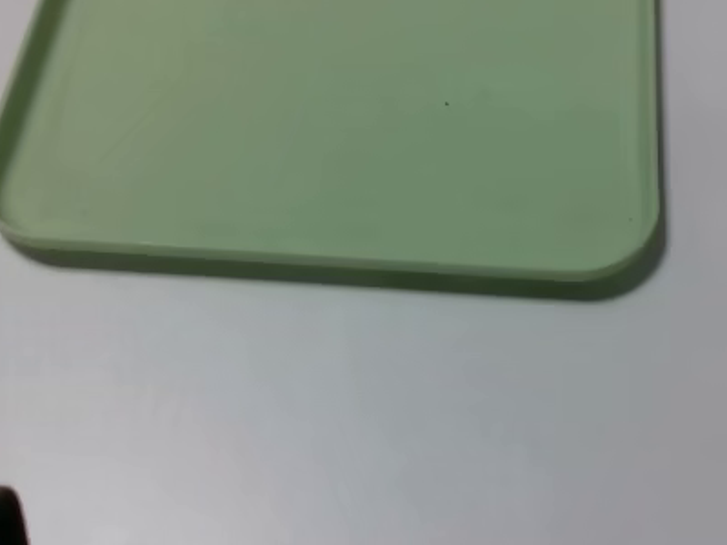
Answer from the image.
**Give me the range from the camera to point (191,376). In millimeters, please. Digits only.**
408

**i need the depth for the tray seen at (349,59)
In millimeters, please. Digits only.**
483

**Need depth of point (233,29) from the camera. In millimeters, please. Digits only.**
497

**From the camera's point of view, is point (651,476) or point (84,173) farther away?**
point (84,173)

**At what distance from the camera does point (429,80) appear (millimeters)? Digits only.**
474

